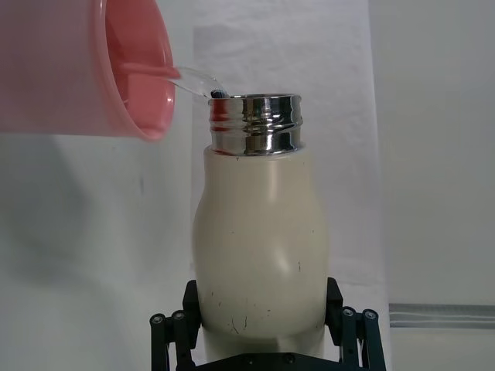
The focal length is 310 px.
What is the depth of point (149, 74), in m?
0.156
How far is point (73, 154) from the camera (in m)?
0.189
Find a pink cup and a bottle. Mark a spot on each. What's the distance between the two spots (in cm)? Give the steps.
Pink cup: at (64, 48), depth ≈ 10.6 cm
Bottle: at (260, 236), depth ≈ 12.2 cm
Difference across the image ≈ 9.7 cm
Depth difference = 12.2 − 10.6 = 1.6 cm
Distance = √(difference across the image² + depth difference²) = √(9.7² + 1.6²) = 9.8 cm
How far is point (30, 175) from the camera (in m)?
0.158
